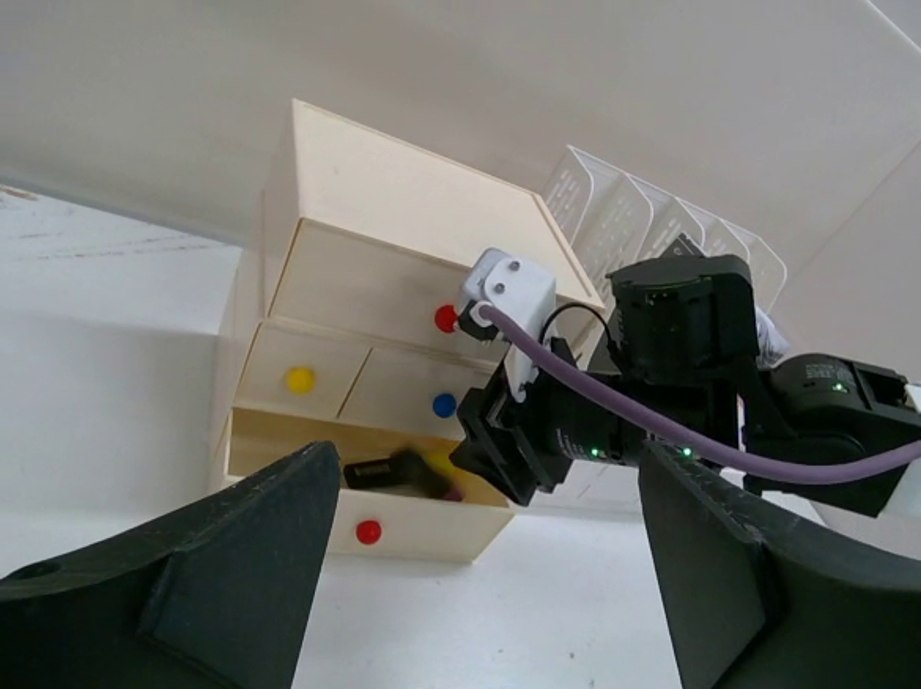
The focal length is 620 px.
gripper has to go left to reach the bottom drawer near (394, 523)?
=> yes
would 8.4 in of forward travel leave the gripper short of the bottom drawer near (394, 523)
=> no
How far is the fingertip position from the drawer box near (375, 224)?
=> approx. 10.6 in
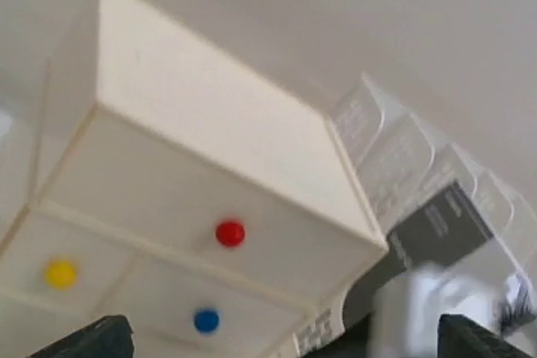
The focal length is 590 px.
gripper has to go left to reach the red knob near (230, 231)?
=> yes
would 4 in of forward travel leave the gripper short of the red knob near (230, 231)
=> yes
How far is the fingertip position from the drawer box near (163, 295)?
=> approx. 11.0 in
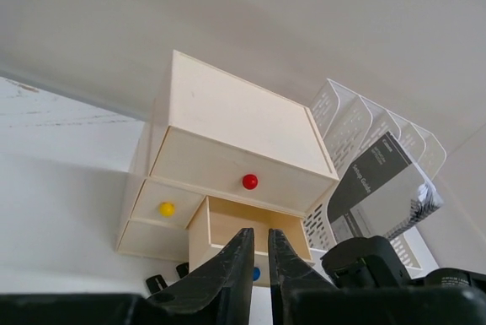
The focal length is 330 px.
gripper has to go left to reach the red knob near (249, 181)?
=> yes
would 20 in of forward travel leave the gripper short of the red knob near (249, 181)
=> no
How far is the fingertip position from the drawer box near (221, 128)?
=> approx. 9.8 in
